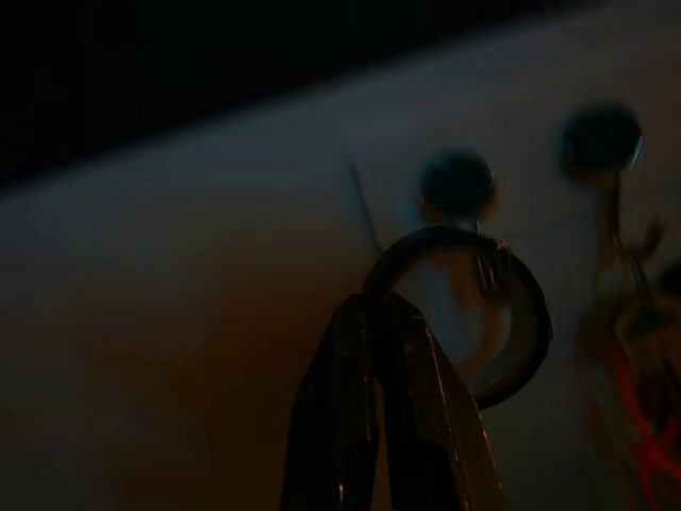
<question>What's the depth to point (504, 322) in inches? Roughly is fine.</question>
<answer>Roughly 4 in.</answer>
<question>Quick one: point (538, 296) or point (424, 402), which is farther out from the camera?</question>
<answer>Point (538, 296).</answer>
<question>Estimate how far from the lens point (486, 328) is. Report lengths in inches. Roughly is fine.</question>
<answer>Roughly 5 in.</answer>
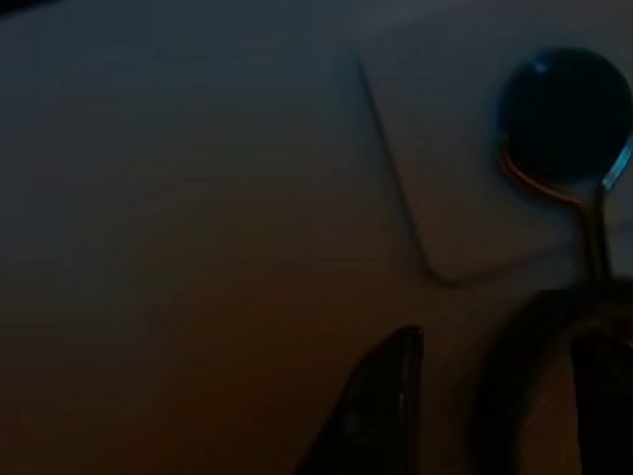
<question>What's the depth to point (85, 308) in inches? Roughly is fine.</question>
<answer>Roughly 5 in.</answer>
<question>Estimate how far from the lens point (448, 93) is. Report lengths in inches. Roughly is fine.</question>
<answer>Roughly 5 in.</answer>
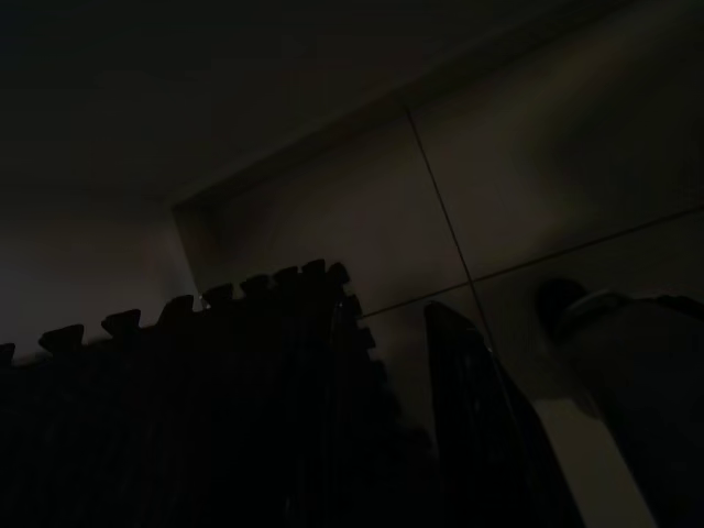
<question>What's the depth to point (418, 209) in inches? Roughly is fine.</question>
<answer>Roughly 27 in.</answer>
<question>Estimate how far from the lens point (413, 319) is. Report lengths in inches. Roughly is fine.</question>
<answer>Roughly 28 in.</answer>
